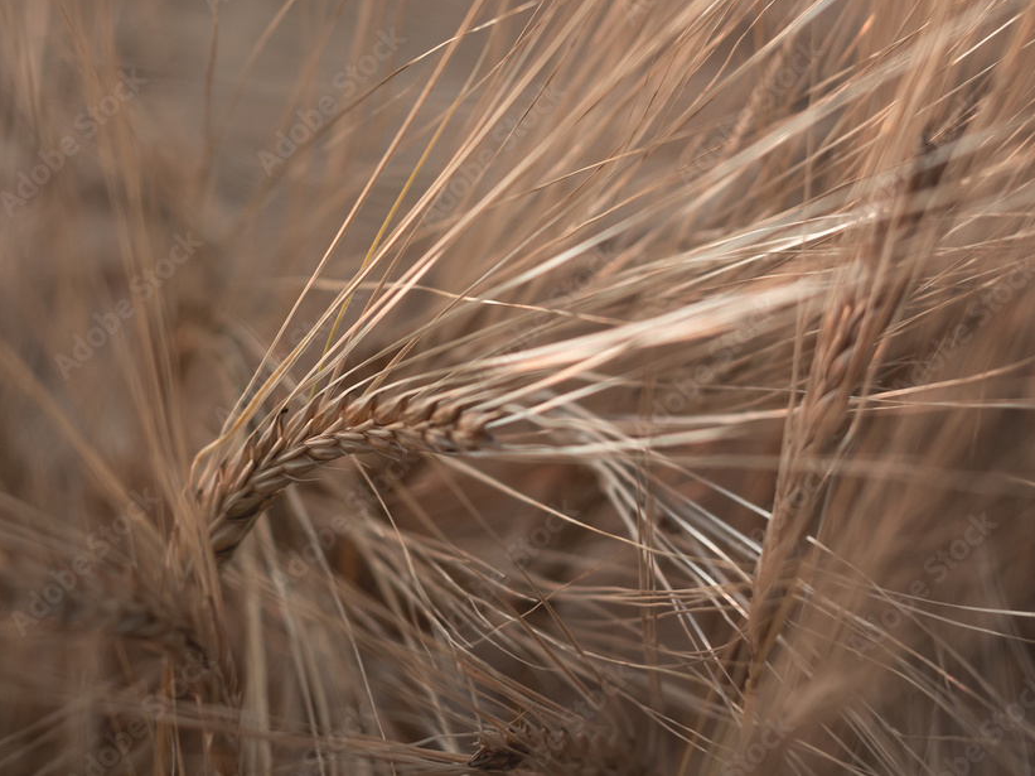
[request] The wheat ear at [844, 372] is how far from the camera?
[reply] Close to 0.145 metres.
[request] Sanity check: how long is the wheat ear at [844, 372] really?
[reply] It comes to about 0.105 metres.
